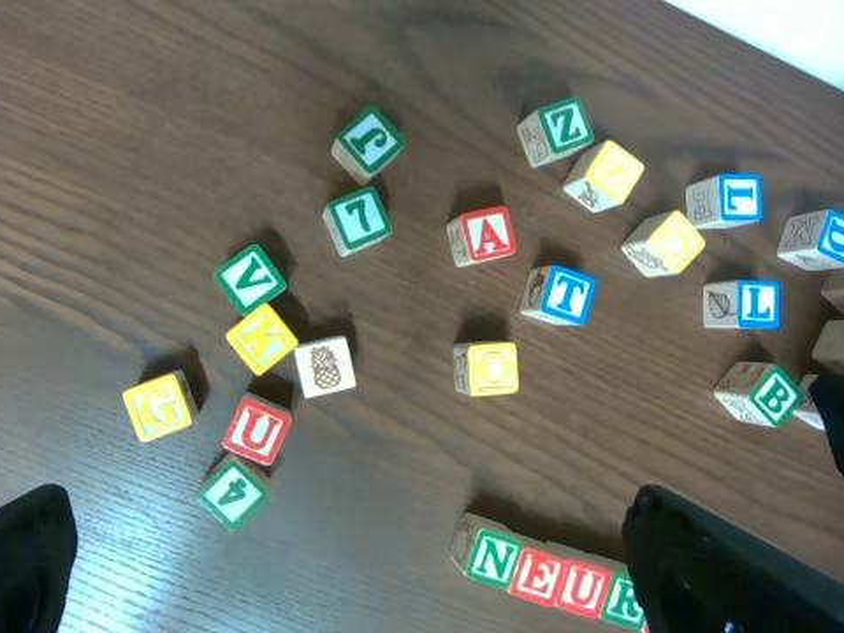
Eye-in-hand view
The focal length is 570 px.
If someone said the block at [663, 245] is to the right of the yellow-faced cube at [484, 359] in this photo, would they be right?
Yes
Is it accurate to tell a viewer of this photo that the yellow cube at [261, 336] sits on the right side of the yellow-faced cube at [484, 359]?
No
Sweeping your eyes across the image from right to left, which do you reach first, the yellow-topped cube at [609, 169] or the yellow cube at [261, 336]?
The yellow-topped cube
